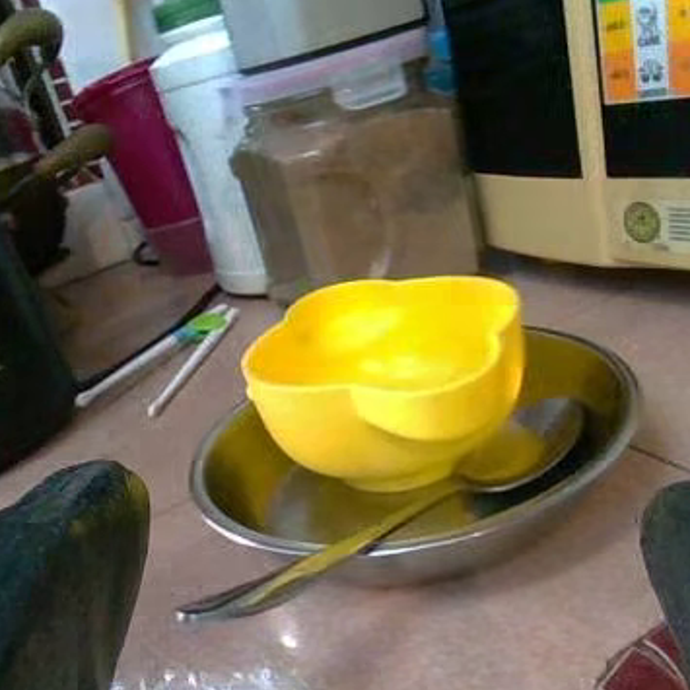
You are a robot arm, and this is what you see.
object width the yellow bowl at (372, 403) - 9 cm
